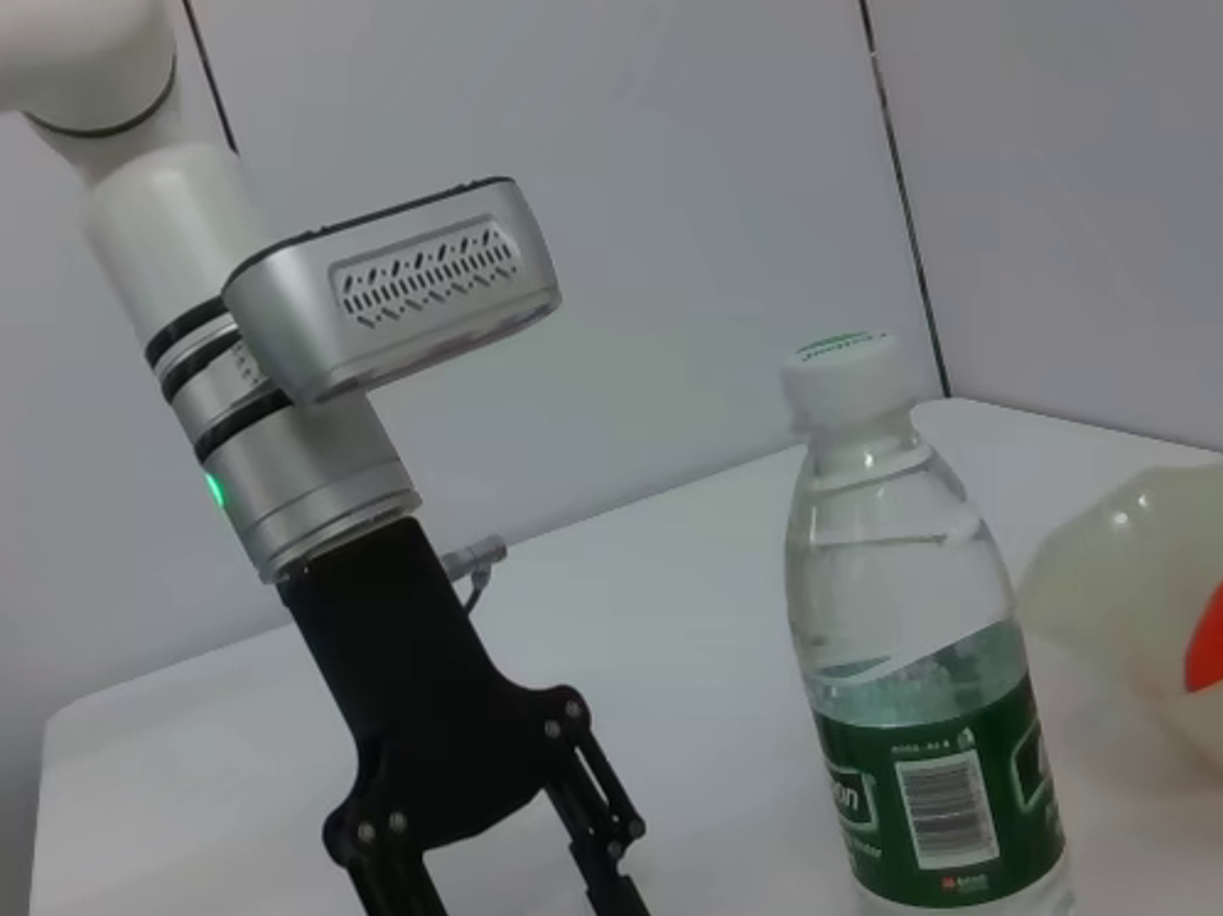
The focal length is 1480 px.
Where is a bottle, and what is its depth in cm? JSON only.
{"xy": [897, 578], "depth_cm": 38.7}
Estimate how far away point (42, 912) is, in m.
0.60
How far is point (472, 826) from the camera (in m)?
0.43
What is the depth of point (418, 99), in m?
0.88
